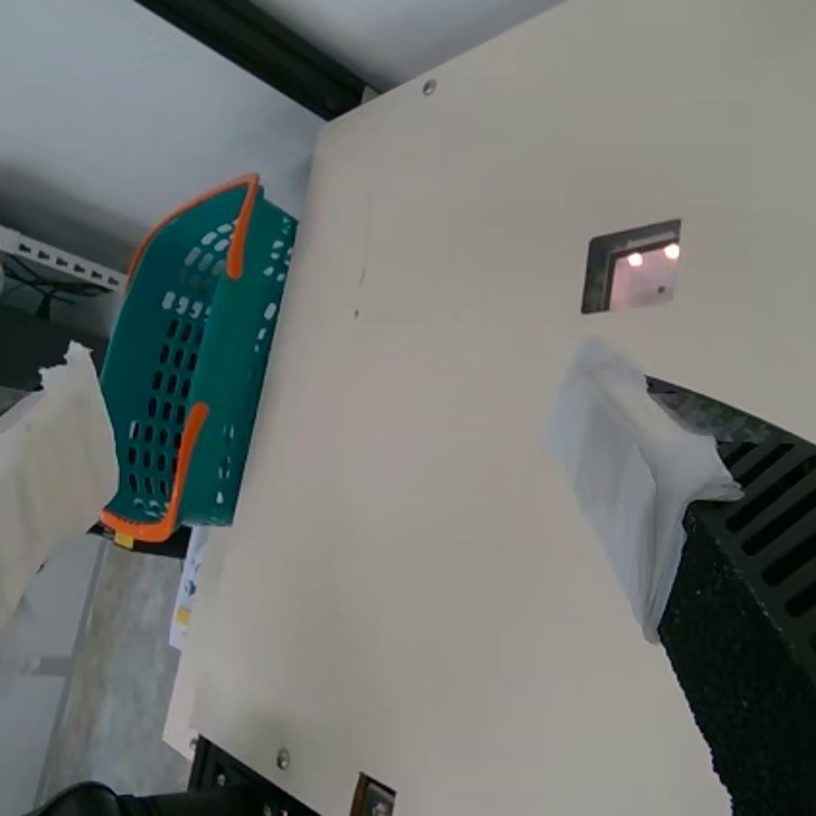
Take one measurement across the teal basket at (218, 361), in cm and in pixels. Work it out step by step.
Real size ≈ 39.0 cm
Edge pixels: (146, 541), (225, 185)
Apparent size = sqrt((225 - 146)^2 + (541 - 185)^2) = 365 px
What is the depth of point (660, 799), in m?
0.356
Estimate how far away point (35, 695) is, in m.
2.585
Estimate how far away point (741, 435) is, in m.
0.090
